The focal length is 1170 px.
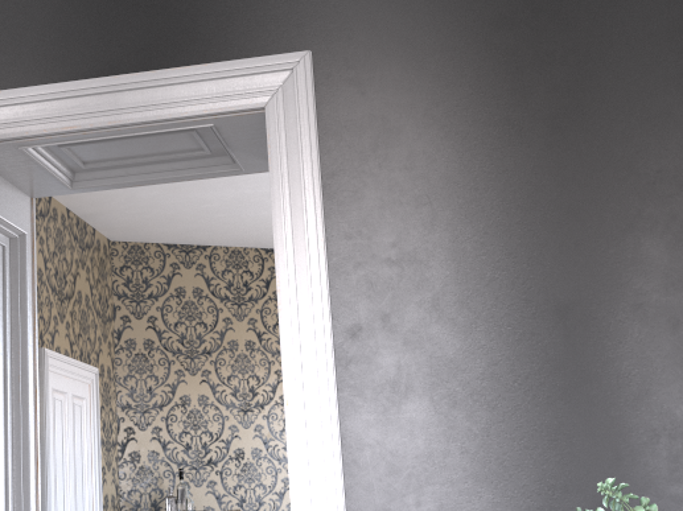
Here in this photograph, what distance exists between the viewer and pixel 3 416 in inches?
164

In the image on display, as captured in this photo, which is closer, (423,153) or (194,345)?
(423,153)

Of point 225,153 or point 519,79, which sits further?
point 225,153

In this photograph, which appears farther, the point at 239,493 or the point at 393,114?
the point at 239,493

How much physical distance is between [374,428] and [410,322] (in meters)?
0.34

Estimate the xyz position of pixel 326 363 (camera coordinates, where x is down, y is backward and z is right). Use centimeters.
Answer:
(33, -356, -5)

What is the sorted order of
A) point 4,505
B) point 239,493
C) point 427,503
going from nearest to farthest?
point 427,503
point 4,505
point 239,493

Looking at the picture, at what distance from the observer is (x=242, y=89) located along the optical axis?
380 cm

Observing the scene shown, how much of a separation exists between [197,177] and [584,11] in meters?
1.57

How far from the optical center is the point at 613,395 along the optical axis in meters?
3.47

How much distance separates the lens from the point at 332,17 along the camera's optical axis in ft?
12.5

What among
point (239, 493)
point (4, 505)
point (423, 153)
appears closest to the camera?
point (423, 153)

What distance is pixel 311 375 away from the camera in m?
3.57

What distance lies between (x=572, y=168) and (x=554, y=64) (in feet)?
1.12

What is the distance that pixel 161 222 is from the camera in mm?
11020

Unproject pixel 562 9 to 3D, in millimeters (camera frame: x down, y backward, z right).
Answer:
(-767, -3736, 684)

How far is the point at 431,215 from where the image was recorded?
3642 millimetres

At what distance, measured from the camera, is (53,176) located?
428 centimetres

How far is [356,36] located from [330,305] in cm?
88

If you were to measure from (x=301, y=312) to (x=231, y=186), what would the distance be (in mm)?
6528

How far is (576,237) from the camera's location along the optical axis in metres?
3.58

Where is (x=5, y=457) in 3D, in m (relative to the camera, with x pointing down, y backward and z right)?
(0.73, -4.14, -1.21)

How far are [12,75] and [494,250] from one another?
1.71 m
